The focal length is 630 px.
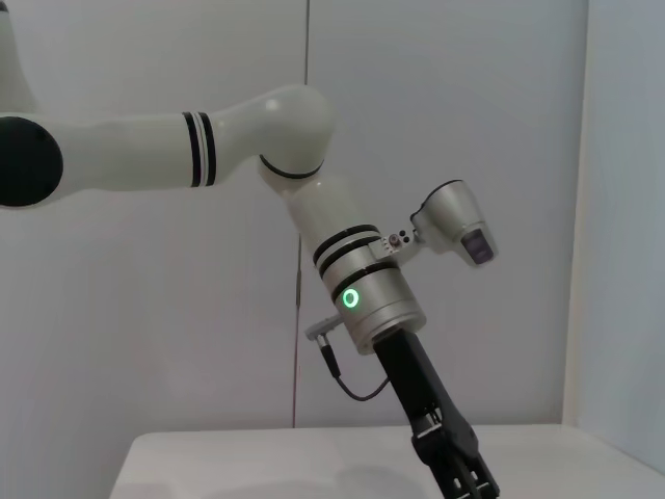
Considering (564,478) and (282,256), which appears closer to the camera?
(564,478)

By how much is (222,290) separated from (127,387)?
0.526 ft

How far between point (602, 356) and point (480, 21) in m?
0.431

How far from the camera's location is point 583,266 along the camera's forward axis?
0.796 metres

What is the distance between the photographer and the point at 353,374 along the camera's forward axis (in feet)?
2.608

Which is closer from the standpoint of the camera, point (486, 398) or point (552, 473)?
point (552, 473)

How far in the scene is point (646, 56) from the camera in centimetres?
69.4

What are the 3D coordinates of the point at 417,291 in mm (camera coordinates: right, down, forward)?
(99, 51, 796)

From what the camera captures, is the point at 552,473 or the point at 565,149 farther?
the point at 565,149

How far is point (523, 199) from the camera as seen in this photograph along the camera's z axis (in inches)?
31.66

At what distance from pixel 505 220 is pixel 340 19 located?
12.64 inches

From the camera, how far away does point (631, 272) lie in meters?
0.712

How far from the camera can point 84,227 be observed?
73.2cm

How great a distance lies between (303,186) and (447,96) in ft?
1.190

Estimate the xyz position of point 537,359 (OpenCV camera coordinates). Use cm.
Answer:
(25.9, 14.1, 82.8)

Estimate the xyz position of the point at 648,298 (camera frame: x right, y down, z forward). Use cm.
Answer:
(33.4, 5.1, 68.5)

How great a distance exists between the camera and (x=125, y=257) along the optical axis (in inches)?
29.20

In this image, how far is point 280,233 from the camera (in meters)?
0.764

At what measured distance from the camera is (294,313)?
77.6cm

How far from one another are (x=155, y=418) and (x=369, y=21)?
541mm

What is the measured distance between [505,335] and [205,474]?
41.2cm
